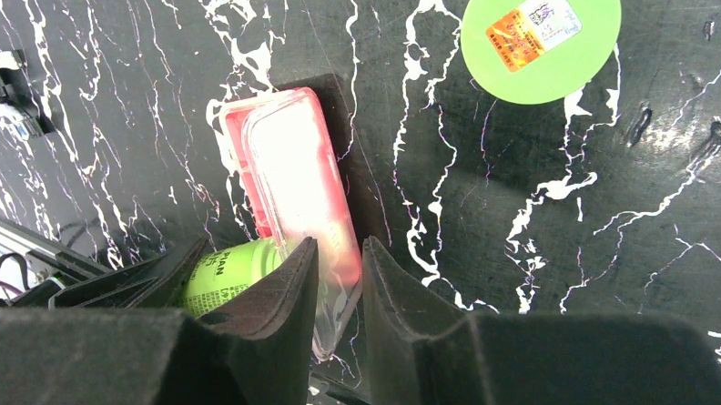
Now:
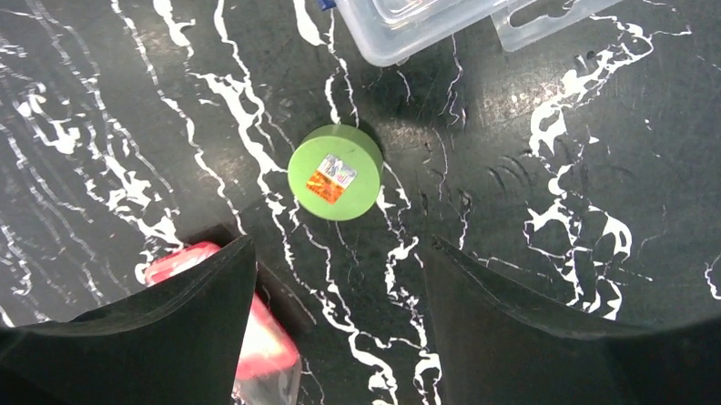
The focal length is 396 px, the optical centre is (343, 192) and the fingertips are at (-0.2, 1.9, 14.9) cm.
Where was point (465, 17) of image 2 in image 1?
out of view
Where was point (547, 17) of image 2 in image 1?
out of view
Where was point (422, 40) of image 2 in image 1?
out of view
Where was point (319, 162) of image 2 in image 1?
out of view
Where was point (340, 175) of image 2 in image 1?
[550, 27]
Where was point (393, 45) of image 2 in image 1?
out of view
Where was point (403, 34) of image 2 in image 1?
out of view
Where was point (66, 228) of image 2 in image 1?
[151, 29]
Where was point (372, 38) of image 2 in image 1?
out of view
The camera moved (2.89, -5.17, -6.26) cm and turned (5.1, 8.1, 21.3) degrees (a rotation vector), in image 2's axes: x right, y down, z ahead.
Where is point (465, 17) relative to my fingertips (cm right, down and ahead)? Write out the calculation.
Match in image 1: out of view, so can't triangulate
Depth ≈ 13.6 cm
Right of the camera = (x − centre x) × depth ÷ focal length = (465 − 343) × 13.6 ÷ 396 = 4.2 cm
Down from the camera = (y − centre y) × depth ÷ focal length = (17 − 192) × 13.6 ÷ 396 = -6.0 cm
From the fingertips = (right, down, depth) − fingertips = (4.2, -6.0, 13.6) − (-0.2, 1.9, 14.9) = (4.4, -7.9, -1.3) cm
Would the fingertips close on that exact spot? no
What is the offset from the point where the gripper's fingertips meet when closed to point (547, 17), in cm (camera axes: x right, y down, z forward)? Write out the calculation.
Match in image 1: out of view, so can't triangulate
Depth ≈ 15.2 cm
Right of the camera = (x − centre x) × depth ÷ focal length = (547 − 343) × 15.2 ÷ 396 = 7.8 cm
Down from the camera = (y − centre y) × depth ÷ focal length = (17 − 192) × 15.2 ÷ 396 = -6.7 cm
From the fingertips = (right, down, depth) − fingertips = (7.8, -6.7, 15.2) − (-0.2, 1.9, 14.9) = (8.0, -8.6, 0.3) cm
Would the fingertips close on that exact spot? no
